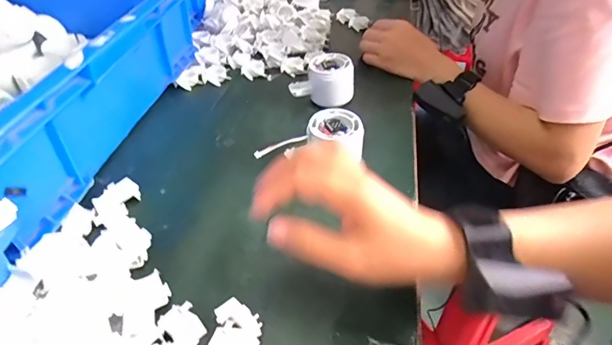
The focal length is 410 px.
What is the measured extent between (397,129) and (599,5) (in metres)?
0.234

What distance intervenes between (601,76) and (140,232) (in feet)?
1.615

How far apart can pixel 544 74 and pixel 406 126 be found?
0.542 ft

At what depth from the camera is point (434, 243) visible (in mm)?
278

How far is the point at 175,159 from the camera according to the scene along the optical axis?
1.527 feet

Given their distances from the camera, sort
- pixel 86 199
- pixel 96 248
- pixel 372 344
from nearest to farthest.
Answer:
pixel 372 344 < pixel 96 248 < pixel 86 199

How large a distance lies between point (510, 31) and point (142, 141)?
1.587 ft

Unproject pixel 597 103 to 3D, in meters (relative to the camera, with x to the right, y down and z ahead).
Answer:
(0.316, -0.074, 0.442)

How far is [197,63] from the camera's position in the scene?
60.1 cm

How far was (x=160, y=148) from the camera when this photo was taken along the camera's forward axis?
1.578ft

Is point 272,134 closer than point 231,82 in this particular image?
Yes

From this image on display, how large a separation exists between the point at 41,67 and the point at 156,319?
1.335 feet

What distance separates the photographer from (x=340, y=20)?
0.747 metres

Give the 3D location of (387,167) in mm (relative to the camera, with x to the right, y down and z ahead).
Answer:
(95, -6, 478)

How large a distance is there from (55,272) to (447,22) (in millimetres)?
1322

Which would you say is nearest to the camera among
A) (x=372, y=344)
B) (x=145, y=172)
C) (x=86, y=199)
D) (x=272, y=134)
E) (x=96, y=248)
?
(x=372, y=344)

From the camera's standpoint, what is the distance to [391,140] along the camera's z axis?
502 mm

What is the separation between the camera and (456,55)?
54.87 inches

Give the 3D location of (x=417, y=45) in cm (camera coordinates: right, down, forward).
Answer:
(15.5, -17.6, 56.6)

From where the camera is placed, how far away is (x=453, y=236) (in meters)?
0.283

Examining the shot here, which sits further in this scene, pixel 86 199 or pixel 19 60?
pixel 19 60

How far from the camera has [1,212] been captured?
0.912ft

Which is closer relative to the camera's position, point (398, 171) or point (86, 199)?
point (86, 199)
